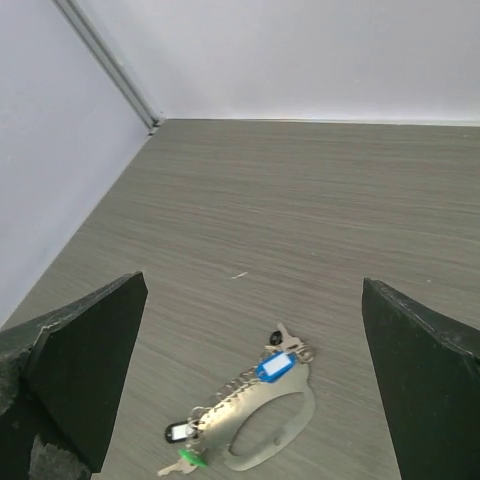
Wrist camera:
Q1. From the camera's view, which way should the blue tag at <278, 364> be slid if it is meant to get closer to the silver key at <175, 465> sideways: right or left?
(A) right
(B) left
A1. B

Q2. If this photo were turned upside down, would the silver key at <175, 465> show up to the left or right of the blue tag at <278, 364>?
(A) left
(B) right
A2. B

